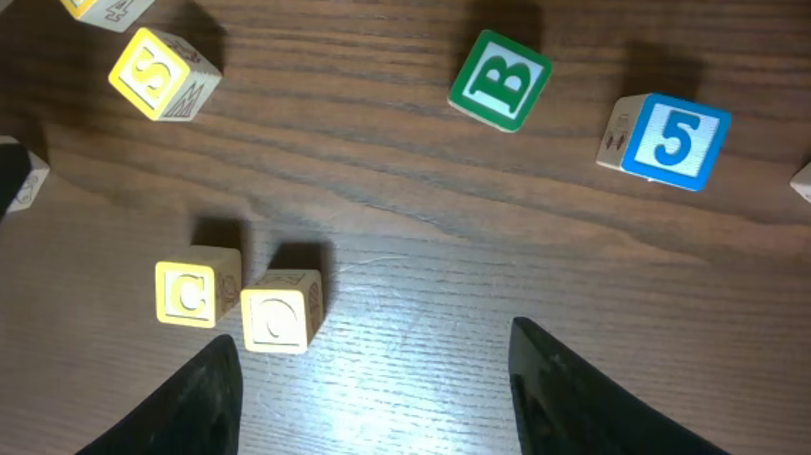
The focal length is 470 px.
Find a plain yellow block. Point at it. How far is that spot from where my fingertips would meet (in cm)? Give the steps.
Where the fingertips would meet: at (360, 366), depth ≈ 9.5 cm
Plain yellow block: at (284, 300), depth ≈ 20.4 cm
Forward = object depth − fingertip depth = 20.4 − 9.5 = 10.9 cm
Right of the fingertips ≈ -3.3 cm
Down from the fingertips ≈ 1.1 cm
Straight-line distance = √(forward² + right² + down²) = √(10.9² + (-3.3)² + 1.1²) = 11.4 cm
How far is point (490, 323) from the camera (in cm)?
22.1
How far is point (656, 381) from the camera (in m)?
0.211
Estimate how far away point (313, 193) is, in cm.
22.7
